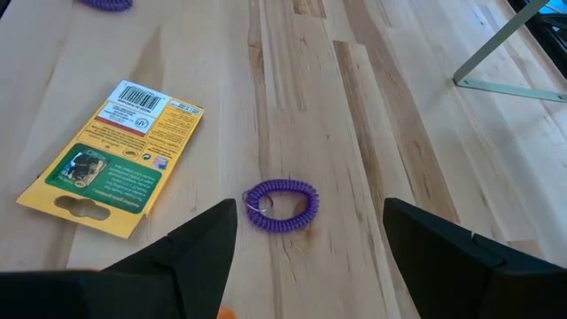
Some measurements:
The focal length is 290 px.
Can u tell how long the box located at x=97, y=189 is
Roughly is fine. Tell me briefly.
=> close to 4 inches
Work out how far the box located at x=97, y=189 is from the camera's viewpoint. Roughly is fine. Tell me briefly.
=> I'd say 7 inches.
